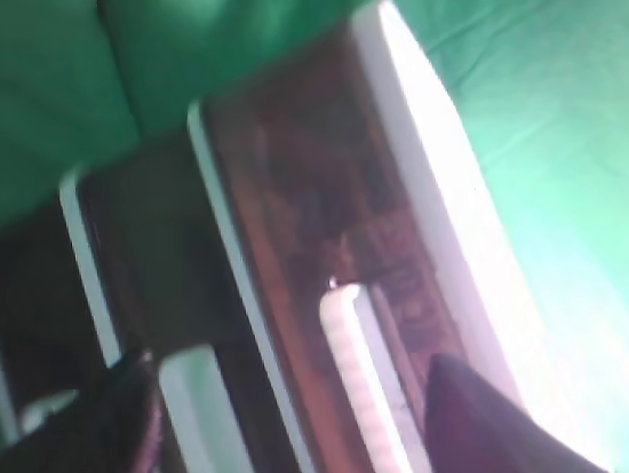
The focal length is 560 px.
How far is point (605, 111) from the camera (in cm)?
40.8
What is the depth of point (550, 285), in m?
0.418
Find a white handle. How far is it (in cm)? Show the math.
Position in the image: (367, 403)
Endpoints: (354, 414), (404, 395)
Size in pixels = √((404 − 354)² + (414 − 395)²) = 53 px
True size ≈ 2.2 cm
Distance = focal length × true size ÷ size in pixels = 560 × 2.2 ÷ 53 = 23.2 cm
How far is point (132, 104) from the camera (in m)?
0.572
